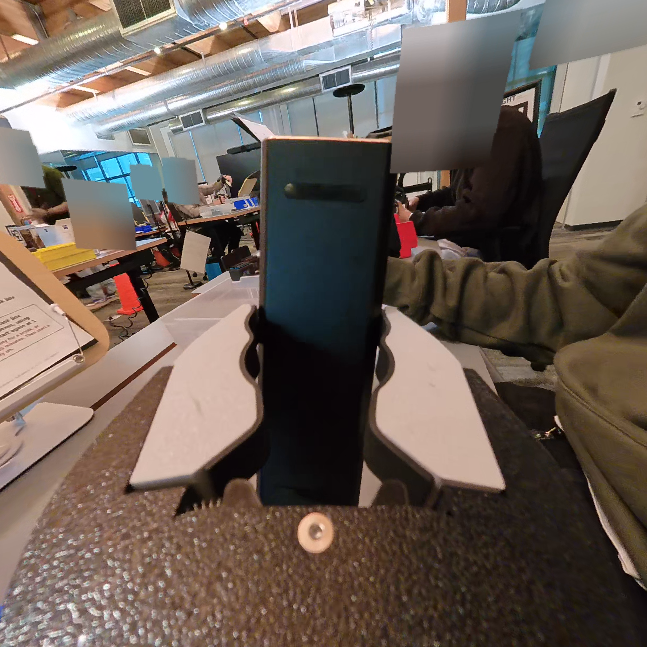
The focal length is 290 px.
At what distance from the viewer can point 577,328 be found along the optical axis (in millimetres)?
376

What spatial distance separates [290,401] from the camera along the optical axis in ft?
0.417

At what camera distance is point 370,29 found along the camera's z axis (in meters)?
4.541

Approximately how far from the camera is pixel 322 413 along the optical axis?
0.417ft

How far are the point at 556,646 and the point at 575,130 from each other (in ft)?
4.385

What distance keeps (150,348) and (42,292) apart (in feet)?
0.814

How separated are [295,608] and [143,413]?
0.056m

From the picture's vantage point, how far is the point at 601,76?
9.602 feet

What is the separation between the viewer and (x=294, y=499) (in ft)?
0.452

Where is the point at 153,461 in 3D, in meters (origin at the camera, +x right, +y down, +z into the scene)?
(-0.037, 0.030, 0.062)

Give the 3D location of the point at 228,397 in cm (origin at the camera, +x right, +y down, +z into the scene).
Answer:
(-2.6, 2.0, 7.8)

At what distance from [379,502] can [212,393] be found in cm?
5.0

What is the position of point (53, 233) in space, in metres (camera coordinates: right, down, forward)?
(-1.811, -0.594, 1.932)

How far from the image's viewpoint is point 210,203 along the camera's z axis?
3676 millimetres

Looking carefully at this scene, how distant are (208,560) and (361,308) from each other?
8.9 centimetres

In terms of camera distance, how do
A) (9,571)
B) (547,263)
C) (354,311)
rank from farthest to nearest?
(547,263), (9,571), (354,311)

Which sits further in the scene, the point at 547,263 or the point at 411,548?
the point at 547,263

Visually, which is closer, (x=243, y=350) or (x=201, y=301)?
(x=243, y=350)

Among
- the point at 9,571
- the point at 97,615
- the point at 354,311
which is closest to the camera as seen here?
the point at 97,615

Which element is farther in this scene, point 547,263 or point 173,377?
point 547,263

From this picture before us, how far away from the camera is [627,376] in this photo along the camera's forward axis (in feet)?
0.898

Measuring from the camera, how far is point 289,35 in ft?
15.079
